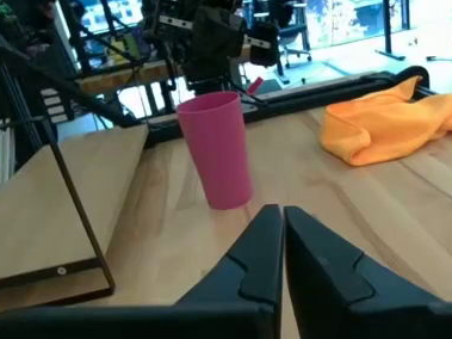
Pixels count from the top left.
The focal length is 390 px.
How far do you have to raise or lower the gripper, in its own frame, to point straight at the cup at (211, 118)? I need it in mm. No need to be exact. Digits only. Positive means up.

-56

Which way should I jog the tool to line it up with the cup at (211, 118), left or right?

left

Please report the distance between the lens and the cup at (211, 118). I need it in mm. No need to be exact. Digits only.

427

